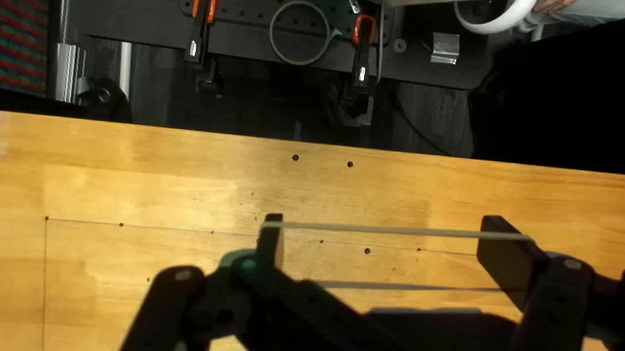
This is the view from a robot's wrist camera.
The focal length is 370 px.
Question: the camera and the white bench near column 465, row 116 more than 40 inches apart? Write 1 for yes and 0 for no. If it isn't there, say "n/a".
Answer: n/a

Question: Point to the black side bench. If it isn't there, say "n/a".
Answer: column 156, row 24

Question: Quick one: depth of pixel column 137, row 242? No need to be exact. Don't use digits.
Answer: Twenty-one inches

